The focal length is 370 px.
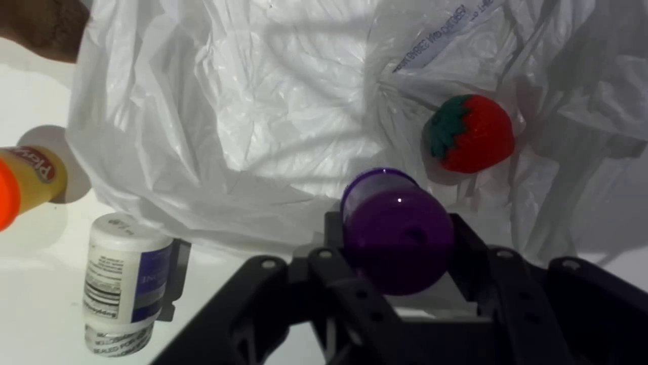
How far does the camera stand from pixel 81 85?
7.58 inches

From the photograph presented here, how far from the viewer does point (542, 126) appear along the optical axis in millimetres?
210

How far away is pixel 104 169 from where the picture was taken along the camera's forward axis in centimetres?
19.0

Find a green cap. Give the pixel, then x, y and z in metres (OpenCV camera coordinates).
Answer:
[447, 129], at (0.069, -0.031, 0.210)

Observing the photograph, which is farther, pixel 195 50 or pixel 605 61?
pixel 195 50

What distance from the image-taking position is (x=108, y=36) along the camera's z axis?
0.650ft

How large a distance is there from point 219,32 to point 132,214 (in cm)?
11.6

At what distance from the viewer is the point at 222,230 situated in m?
0.192

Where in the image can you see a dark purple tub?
[397, 239]

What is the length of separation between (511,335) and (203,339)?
69 mm

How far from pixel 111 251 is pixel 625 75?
0.897 feet

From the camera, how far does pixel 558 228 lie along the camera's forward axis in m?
0.191

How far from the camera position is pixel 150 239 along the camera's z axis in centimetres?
21.9

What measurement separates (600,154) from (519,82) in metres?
0.058

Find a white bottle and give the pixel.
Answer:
(126, 284)

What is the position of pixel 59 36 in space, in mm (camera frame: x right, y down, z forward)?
(-130, -73, 182)

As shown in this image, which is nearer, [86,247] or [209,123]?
[209,123]

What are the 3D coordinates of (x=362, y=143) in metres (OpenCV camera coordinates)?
(0.023, -0.027, 0.240)

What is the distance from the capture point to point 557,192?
0.663 feet
